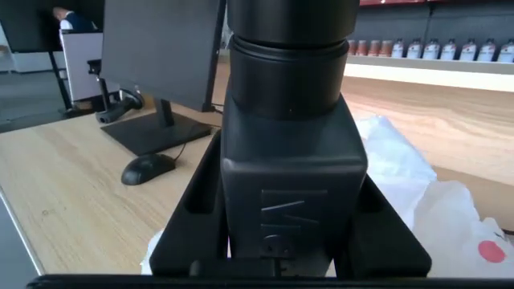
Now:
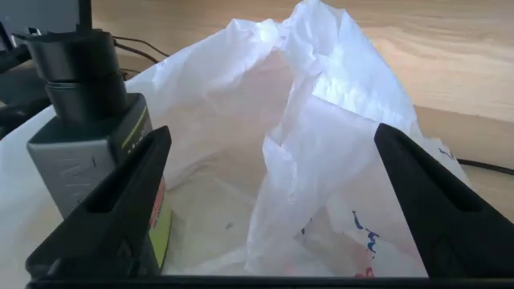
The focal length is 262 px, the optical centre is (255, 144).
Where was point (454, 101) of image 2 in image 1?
[505, 173]
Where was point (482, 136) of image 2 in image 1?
out of view
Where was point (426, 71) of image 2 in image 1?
[477, 146]
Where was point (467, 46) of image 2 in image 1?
out of view
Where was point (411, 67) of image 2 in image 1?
[464, 141]
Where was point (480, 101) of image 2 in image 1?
out of view
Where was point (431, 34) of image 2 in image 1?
[481, 117]
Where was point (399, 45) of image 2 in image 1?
[452, 124]
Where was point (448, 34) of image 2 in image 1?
[496, 118]
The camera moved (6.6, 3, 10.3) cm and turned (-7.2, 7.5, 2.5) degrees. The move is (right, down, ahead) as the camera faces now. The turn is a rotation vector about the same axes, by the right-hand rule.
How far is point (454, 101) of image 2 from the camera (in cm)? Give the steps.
Same point in image 1: (505, 173)
Lens distortion: small
Corrected for the turn = (505, 173) rotated by (7.2, -7.5, -2.5) degrees = (446, 130)
Parallax in y = 130 - 101 = 29 px
Pixels from centre = 130 - 144 = -14 px
Depth = (focal length * move down - pixels from centre * move ahead) / parallax = (262 * 3 - (-14) * 10.3) / 29 = (786 - (-144.2)) / 29 = 930.2 / 29 = 32.1 cm
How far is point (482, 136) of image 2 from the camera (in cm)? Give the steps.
Same point in image 1: out of view, so can't triangulate
Depth ~ 30.1 cm
